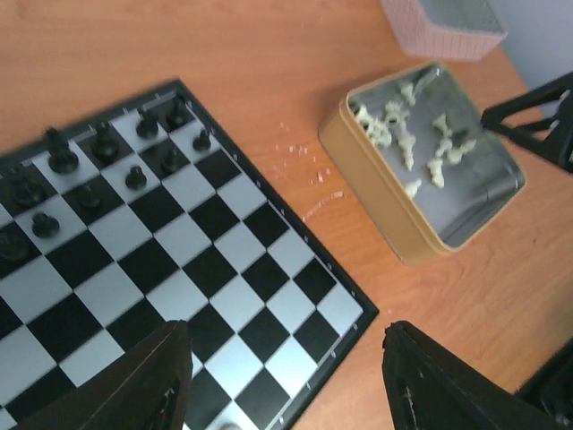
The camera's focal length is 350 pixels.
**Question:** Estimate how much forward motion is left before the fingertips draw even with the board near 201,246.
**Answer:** Only counting the approach direction, the board near 201,246 is forward of the fingertip plane by 16.5 cm.

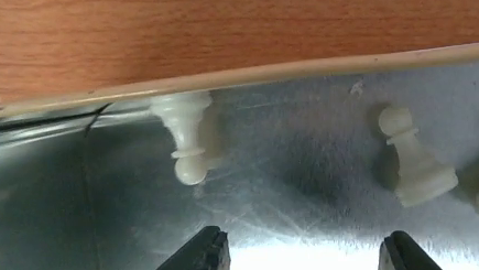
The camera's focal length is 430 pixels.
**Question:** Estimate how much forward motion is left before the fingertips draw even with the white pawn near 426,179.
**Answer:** Only counting the approach direction, the white pawn near 426,179 is forward of the fingertip plane by 1.7 cm.

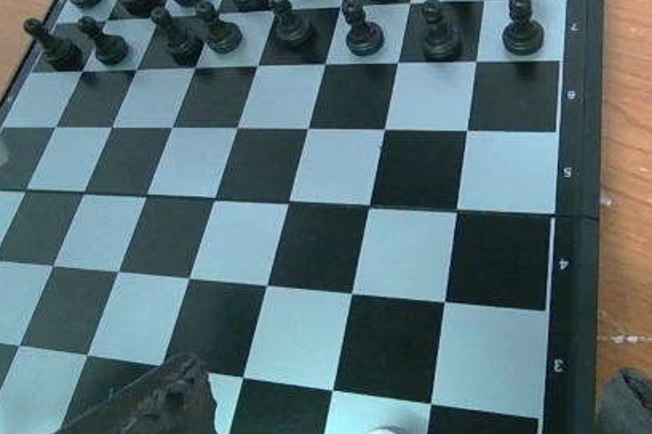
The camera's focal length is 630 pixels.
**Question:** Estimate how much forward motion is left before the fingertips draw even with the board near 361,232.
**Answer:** Only counting the approach direction, the board near 361,232 is forward of the fingertip plane by 11.5 cm.

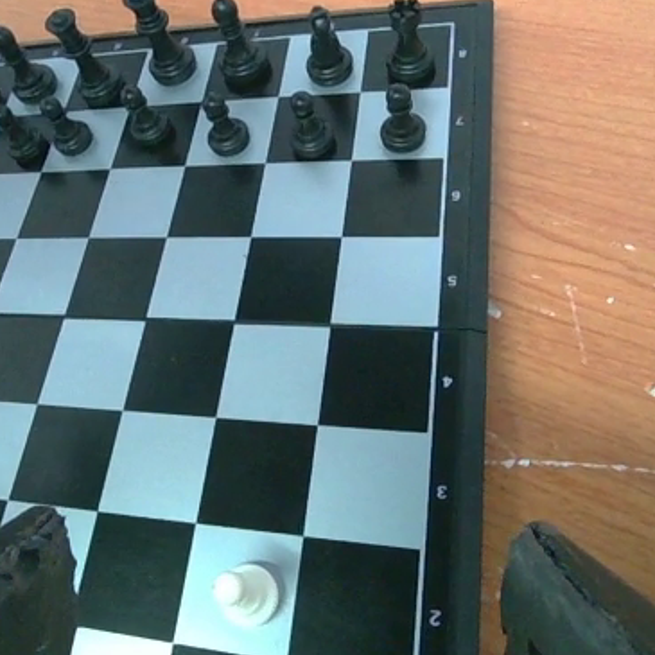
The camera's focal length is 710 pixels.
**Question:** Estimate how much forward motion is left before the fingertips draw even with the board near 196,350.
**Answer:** Only counting the approach direction, the board near 196,350 is forward of the fingertip plane by 12.3 cm.

